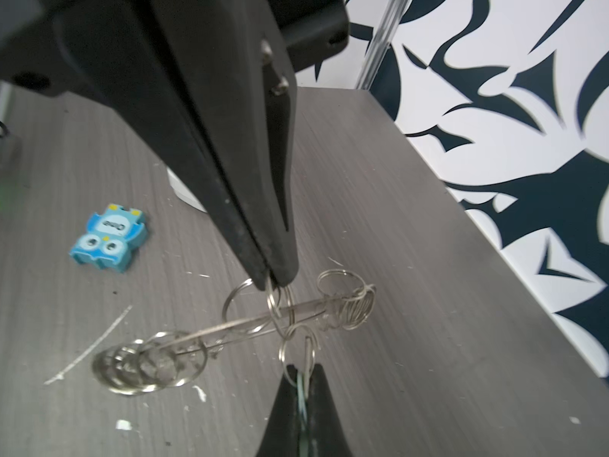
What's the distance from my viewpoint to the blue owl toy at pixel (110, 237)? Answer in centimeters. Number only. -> 27.5
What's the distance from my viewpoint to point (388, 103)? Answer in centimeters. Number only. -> 69.3
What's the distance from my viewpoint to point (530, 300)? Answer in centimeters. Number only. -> 42.7
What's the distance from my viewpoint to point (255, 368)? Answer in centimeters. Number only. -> 25.9
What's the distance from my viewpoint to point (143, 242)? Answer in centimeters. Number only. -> 30.2
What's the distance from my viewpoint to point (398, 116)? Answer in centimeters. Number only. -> 67.1
